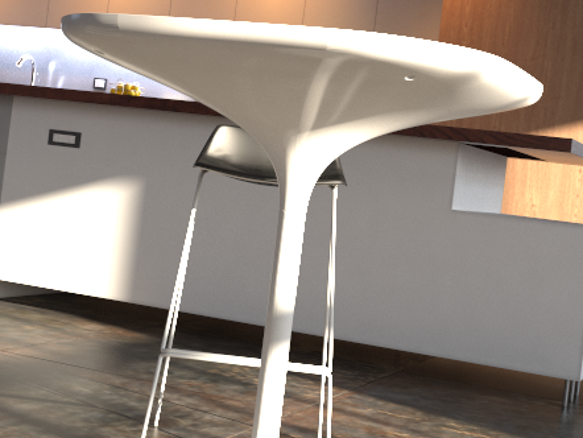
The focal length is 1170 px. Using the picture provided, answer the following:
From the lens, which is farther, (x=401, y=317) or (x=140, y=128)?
(x=140, y=128)

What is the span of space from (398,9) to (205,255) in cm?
304

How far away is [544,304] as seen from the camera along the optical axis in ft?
13.9

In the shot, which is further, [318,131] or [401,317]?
[401,317]

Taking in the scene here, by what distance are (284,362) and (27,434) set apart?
97 centimetres

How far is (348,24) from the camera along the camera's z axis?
24.1 ft

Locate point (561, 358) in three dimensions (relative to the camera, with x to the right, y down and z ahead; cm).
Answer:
(97, 50, 422)

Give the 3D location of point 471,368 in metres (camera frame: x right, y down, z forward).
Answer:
(0.76, 0.63, 4.93)

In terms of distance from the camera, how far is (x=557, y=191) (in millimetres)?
6306

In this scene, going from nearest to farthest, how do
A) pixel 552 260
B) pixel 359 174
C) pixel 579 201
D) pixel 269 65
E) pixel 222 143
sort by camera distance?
1. pixel 269 65
2. pixel 222 143
3. pixel 552 260
4. pixel 359 174
5. pixel 579 201

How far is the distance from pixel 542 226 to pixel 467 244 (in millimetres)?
286

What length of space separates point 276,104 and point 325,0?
5511 millimetres

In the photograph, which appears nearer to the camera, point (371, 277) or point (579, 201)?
point (371, 277)

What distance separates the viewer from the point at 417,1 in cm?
718

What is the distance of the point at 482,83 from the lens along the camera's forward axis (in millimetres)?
1914

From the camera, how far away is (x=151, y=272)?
4843 mm

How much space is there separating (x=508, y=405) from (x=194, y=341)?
4.32 ft

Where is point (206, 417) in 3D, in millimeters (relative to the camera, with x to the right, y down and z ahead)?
(-242, 564, 3358)

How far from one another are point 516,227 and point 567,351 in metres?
0.48

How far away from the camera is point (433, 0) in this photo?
714 centimetres

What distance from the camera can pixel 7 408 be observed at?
10.4ft

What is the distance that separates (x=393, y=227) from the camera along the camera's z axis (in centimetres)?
446

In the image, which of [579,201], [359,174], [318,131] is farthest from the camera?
[579,201]
